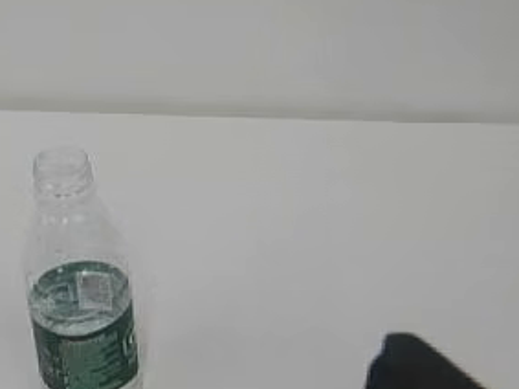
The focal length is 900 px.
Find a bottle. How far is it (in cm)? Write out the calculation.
Location: (74, 265)
Edge pixels: (28, 291), (128, 279)
Size in pixels = √((128 - 28)² + (291 - 279)²) = 101 px
Physical size ≈ 5.5 cm
Depth = focal length · physical size / size in pixels = 900 · 5.5 / 101 = 49.0 cm
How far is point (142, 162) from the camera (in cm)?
72.9
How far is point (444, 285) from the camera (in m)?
0.606
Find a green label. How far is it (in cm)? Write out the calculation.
Location: (85, 367)
Edge pixels: (39, 364), (136, 347)
Size in pixels = √((136 - 39)² + (364 - 347)²) = 98 px
Physical size ≈ 5.6 cm
Depth = focal length · physical size / size in pixels = 900 · 5.6 / 98 = 51.4 cm
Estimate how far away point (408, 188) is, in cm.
68.7
